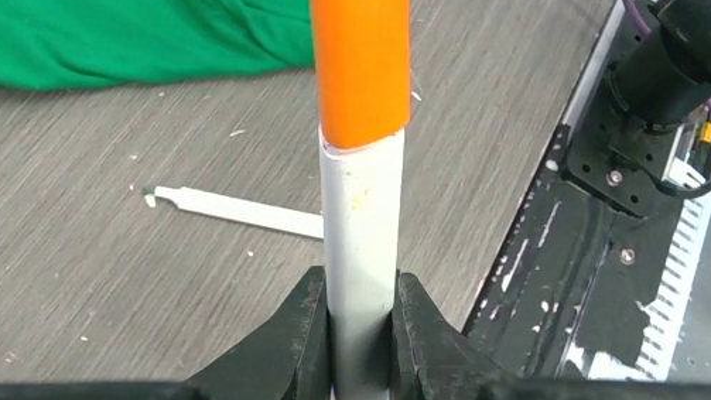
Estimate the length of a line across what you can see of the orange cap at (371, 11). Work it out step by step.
Physical size ≈ 1.2 cm
Edge pixels: (312, 16), (409, 8)
Apparent size = √((409 − 312)² + (16 − 8)²) = 97 px
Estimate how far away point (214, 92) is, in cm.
37.5
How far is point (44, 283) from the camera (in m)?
0.310
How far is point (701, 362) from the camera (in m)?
0.392
